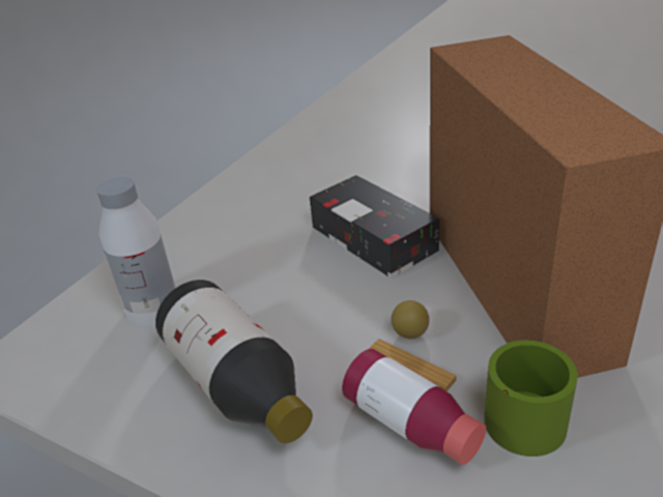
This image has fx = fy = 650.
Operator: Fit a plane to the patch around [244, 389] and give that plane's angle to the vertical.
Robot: 40°
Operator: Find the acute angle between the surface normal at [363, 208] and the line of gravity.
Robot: 0°
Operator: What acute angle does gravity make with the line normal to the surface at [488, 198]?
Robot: 90°
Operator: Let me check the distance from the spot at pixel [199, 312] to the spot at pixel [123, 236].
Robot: 9.7 centimeters
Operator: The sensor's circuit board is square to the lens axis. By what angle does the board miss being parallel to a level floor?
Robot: 55°
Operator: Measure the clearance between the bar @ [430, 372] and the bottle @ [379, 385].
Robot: 1.7 centimeters
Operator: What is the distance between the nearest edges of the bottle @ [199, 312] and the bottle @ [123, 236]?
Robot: 4.4 centimeters
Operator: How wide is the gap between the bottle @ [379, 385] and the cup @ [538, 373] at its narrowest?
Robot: 1.1 centimeters
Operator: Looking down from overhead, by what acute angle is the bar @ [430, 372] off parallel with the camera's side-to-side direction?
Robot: 39°
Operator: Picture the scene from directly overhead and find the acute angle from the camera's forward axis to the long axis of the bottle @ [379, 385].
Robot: 43°
